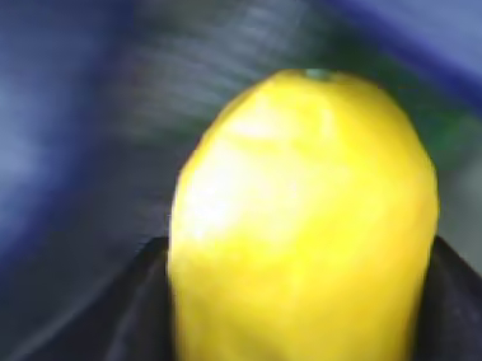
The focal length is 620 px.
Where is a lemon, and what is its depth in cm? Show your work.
Location: (303, 224)
Edges: (170, 231), (423, 282)
Size in the image = sqrt((423 - 170)^2 + (282 - 231)^2) = 258 px
Actual size: about 4.2 cm
Distance = focal length * actual size / size in the image = 620 * 4.2 / 258 = 10.1 cm
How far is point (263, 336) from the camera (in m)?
0.096
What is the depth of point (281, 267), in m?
0.093
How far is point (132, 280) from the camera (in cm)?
9.7
